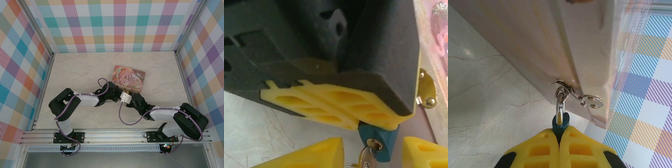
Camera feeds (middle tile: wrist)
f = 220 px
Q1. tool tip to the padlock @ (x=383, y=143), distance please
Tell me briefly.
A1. Right now, the padlock @ (x=383, y=143) is 0.005 m from the gripper tips.

